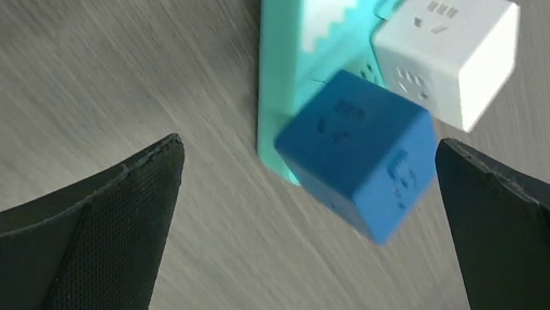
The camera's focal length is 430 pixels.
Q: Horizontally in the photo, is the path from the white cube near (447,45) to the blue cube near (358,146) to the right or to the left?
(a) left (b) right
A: (a) left
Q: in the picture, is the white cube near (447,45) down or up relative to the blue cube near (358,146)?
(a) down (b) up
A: (b) up
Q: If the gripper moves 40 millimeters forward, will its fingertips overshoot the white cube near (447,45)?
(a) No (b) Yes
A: (a) No
